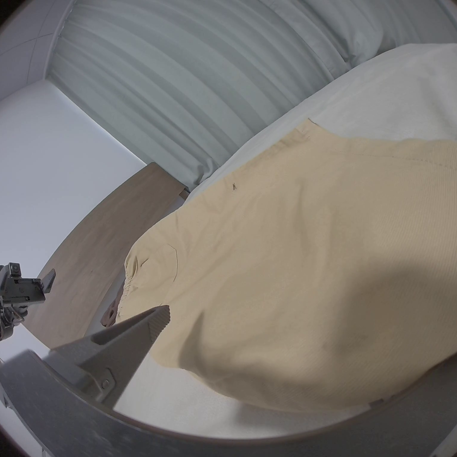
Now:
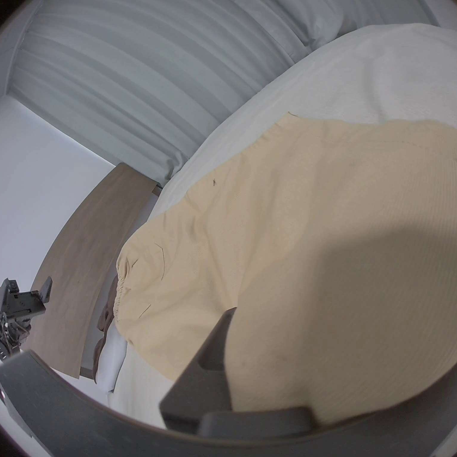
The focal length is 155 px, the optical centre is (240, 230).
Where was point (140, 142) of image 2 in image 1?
[173, 144]
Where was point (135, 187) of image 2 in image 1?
[163, 188]
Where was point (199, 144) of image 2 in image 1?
[231, 153]
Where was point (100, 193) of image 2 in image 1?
[128, 188]
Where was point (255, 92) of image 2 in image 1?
[293, 106]
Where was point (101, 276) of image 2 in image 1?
[116, 269]
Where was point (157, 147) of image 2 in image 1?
[189, 151]
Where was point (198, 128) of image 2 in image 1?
[232, 137]
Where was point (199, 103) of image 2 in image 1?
[235, 112]
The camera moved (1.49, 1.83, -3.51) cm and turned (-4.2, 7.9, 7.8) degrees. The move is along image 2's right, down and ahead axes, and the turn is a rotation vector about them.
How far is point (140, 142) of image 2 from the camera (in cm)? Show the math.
Same point in image 1: (173, 144)
Lens distortion: too large to triangulate
Depth by eye ≈ 96.6 cm
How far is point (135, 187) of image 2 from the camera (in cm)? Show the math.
Same point in image 1: (163, 188)
Lens distortion: too large to triangulate
Depth by eye ≈ 110.6 cm
